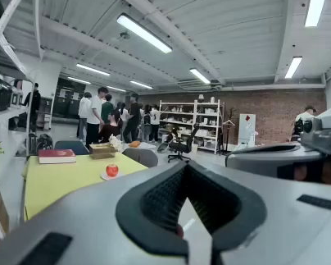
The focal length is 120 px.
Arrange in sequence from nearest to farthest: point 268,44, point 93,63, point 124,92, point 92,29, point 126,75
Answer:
1. point 268,44
2. point 92,29
3. point 93,63
4. point 126,75
5. point 124,92

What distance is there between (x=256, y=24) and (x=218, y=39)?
859mm

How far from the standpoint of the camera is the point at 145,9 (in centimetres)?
123.5

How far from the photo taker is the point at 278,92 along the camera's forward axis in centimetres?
319.5

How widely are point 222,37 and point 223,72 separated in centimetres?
189.4

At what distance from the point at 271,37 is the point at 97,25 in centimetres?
366.3

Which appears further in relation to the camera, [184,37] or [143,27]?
[184,37]

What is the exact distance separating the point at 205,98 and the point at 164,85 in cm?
208.9

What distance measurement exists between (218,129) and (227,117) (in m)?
0.68

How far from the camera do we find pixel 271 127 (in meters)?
3.50

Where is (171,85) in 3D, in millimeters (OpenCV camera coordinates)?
(265, -2203, 5573)

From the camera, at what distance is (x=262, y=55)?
6.753 ft

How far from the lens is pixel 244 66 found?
2.80m

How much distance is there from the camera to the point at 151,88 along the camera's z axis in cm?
563.1

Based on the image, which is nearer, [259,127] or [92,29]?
[92,29]

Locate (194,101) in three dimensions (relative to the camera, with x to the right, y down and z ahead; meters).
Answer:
(1.269, -1.342, 5.183)

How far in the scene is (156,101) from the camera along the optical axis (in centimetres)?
621.3

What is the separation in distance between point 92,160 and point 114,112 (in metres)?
1.24

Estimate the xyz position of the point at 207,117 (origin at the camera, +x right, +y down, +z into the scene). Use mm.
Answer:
(1717, -597, 4845)

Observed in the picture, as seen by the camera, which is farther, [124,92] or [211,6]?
[124,92]

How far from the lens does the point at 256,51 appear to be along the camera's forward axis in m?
1.97

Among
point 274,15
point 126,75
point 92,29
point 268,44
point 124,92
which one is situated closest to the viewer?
point 274,15

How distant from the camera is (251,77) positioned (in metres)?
3.41
